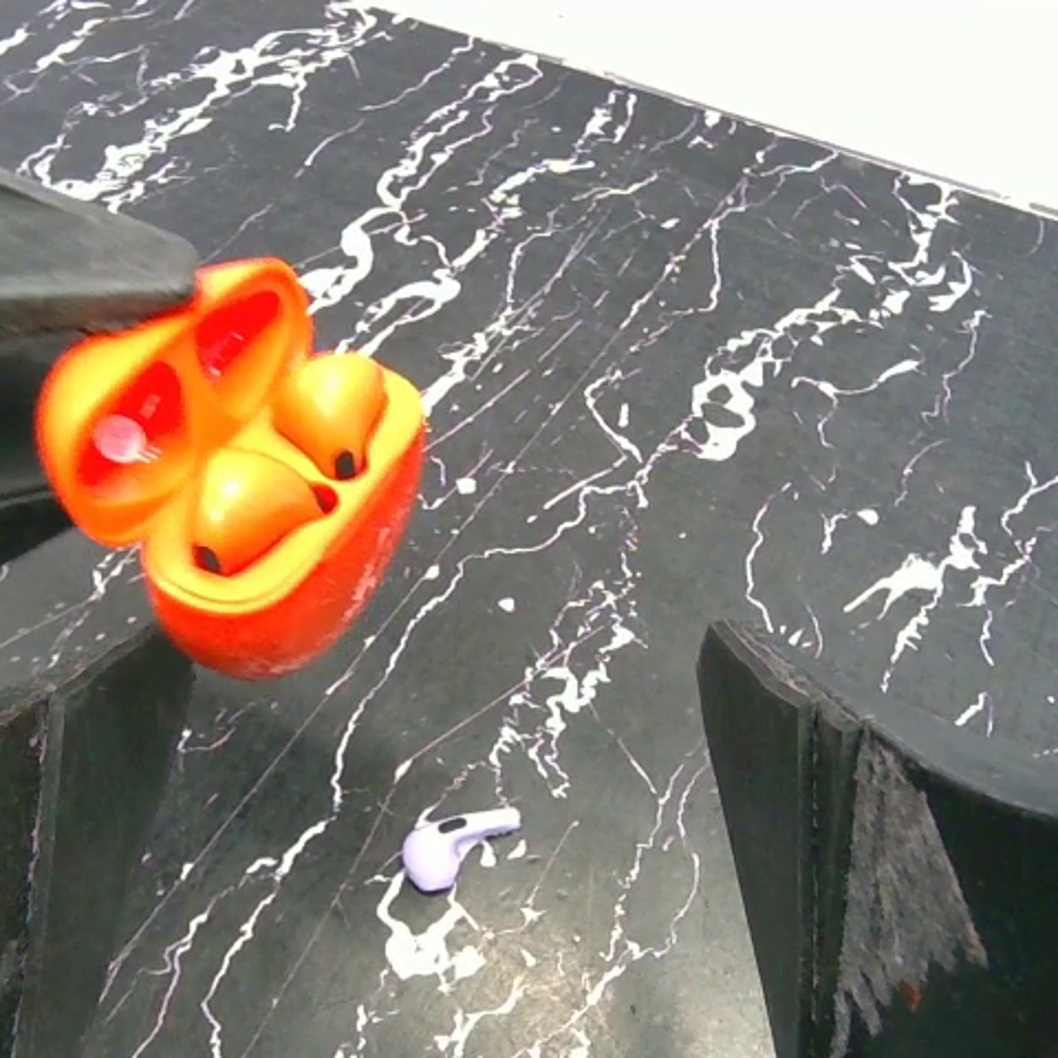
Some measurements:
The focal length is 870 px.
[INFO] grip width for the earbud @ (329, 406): 1.4 centimetres
